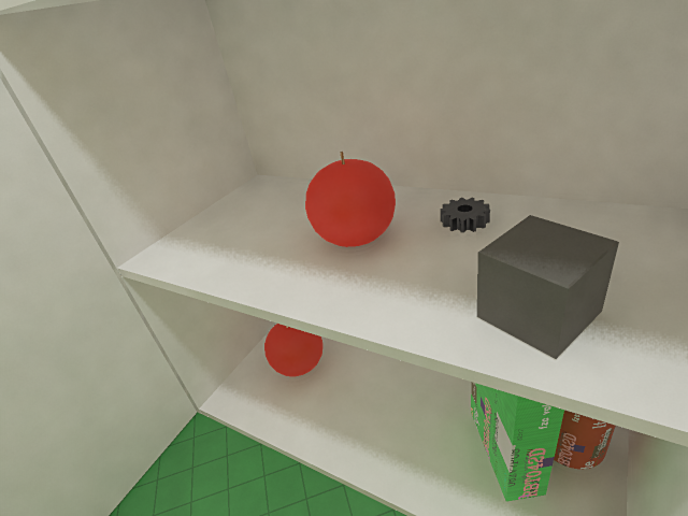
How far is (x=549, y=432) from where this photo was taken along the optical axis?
317 millimetres

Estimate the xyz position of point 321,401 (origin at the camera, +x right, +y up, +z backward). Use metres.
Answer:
(-0.027, -0.173, -0.496)

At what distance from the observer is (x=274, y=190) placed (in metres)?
0.49

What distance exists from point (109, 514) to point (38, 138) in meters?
0.38

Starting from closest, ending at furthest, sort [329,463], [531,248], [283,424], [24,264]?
[531,248] → [24,264] → [329,463] → [283,424]

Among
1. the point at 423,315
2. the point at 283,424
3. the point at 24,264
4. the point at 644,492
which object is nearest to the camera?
the point at 423,315

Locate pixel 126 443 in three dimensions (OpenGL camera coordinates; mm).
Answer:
(-231, -197, -437)

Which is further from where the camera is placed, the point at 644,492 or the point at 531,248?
the point at 644,492

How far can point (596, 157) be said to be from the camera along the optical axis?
1.098ft

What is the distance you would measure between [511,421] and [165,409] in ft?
1.23

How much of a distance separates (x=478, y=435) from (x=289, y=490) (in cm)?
20.4

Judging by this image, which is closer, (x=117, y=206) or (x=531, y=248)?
(x=531, y=248)

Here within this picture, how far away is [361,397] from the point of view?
19.34 inches

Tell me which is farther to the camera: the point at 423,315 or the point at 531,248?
the point at 423,315

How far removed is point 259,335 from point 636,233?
1.530ft

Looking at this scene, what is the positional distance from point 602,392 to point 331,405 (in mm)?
334

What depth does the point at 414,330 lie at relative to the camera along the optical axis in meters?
0.26

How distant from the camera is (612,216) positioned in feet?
1.09

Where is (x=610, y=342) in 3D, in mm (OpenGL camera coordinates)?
(149, -47, -231)

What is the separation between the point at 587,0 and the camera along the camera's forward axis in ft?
0.93

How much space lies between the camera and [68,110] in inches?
13.30

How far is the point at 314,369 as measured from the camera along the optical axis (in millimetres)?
539

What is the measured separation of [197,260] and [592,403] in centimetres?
32.2
